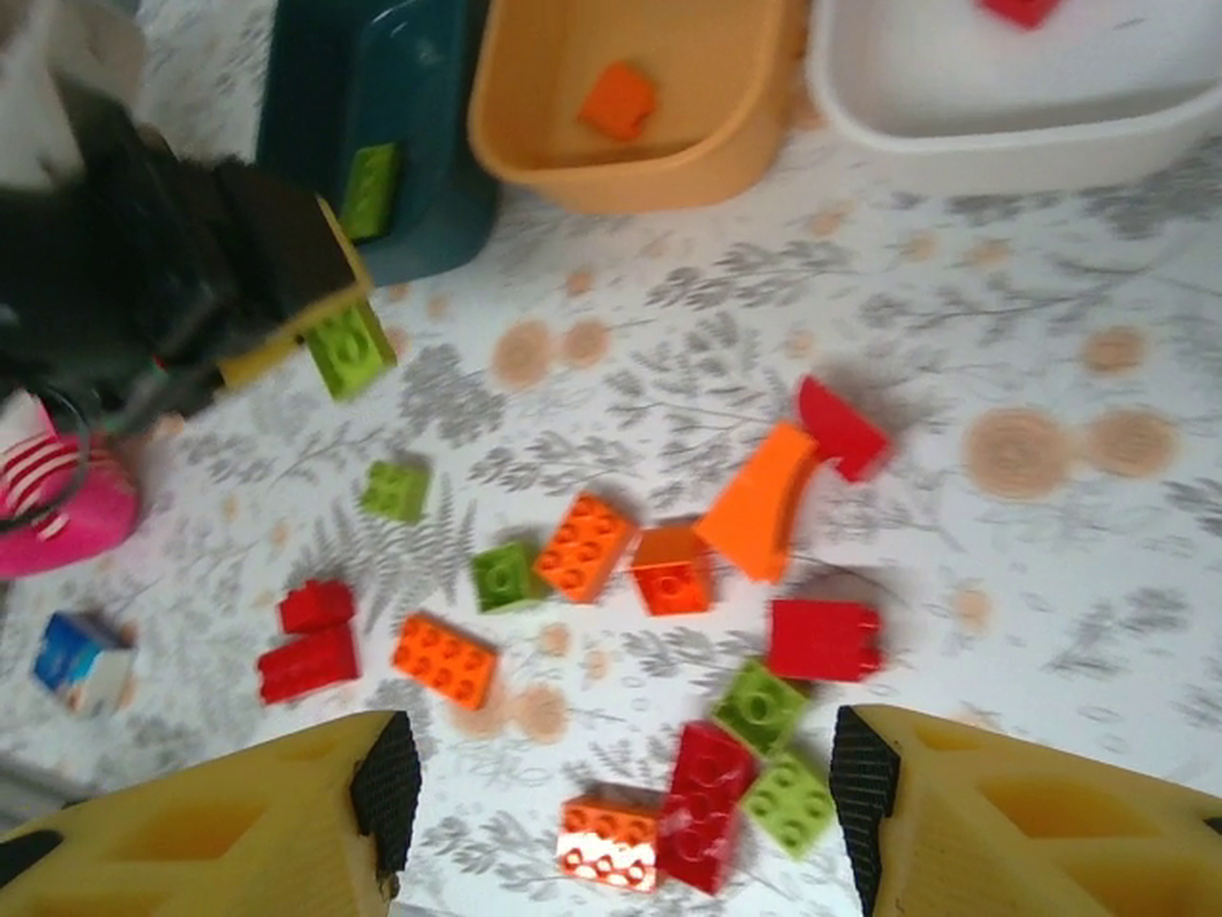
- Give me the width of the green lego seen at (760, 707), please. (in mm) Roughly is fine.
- Best guess: 32 mm.
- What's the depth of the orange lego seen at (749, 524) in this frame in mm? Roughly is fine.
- The camera is 324 mm from the orange lego seen at (749, 524).
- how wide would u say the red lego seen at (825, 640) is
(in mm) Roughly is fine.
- roughly 42 mm
